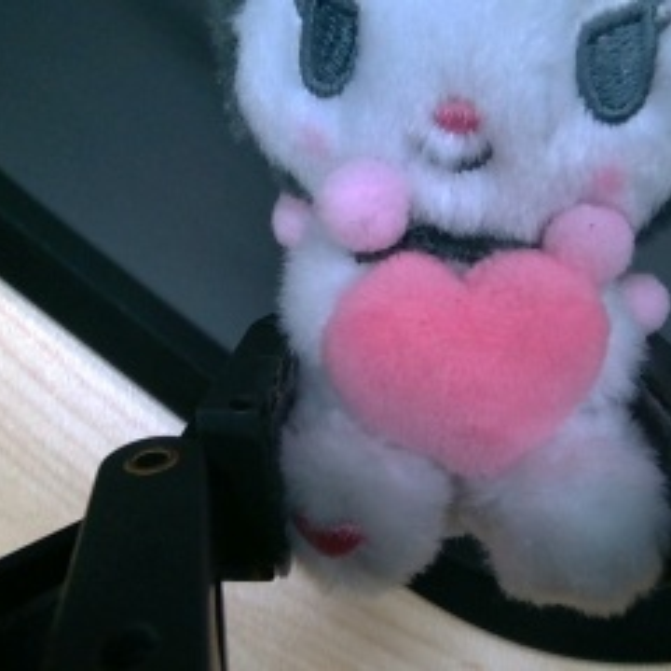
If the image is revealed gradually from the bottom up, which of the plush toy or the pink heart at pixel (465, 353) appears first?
The pink heart.

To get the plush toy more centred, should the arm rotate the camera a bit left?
No.

